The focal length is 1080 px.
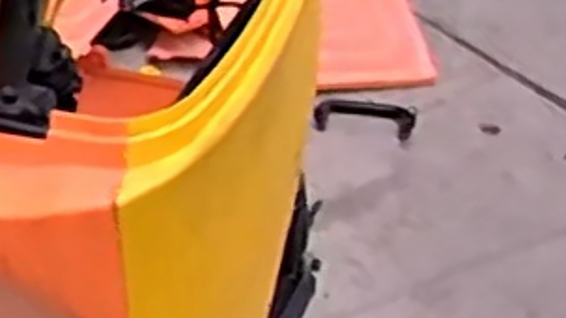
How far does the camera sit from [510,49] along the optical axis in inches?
79.70

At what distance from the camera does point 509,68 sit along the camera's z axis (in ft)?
6.39

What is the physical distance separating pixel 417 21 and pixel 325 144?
0.48 metres

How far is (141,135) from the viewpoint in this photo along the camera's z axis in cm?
57.2

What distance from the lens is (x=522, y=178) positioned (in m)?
1.66

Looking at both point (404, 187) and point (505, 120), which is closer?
point (404, 187)

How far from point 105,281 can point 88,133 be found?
0.288 ft

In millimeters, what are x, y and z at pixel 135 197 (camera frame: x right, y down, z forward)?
(-78, 20, 570)

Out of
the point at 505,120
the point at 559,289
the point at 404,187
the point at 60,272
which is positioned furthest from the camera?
the point at 505,120

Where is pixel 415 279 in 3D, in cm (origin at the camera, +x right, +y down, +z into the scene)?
(17.8, 16.3, 146.7)

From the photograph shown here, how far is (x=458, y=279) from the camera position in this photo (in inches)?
57.37

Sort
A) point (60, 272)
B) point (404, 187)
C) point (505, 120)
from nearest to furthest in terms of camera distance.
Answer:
1. point (60, 272)
2. point (404, 187)
3. point (505, 120)

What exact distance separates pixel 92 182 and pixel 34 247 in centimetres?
5.0

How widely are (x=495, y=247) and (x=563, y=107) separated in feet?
1.37

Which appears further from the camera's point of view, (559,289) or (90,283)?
(559,289)

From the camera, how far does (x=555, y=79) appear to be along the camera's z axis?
6.254 ft

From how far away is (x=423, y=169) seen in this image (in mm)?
1658

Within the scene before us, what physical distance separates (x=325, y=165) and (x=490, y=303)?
32.6cm

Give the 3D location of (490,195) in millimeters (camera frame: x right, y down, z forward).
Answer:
(304, 54, 1611)

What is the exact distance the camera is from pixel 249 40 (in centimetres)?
64.5

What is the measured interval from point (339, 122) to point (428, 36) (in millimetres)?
363

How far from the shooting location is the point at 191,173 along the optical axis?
600mm
